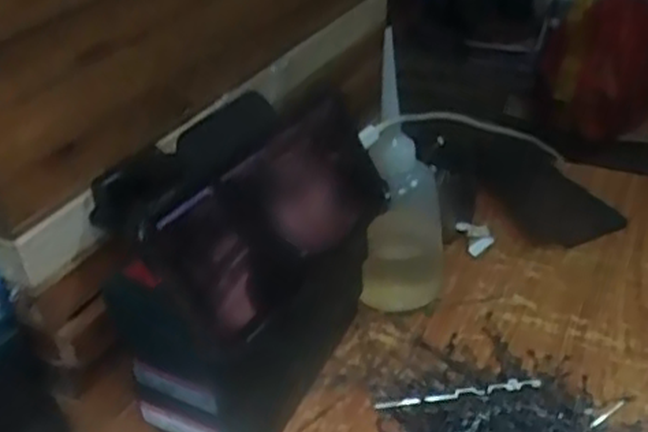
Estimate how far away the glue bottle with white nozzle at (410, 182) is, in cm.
49.8
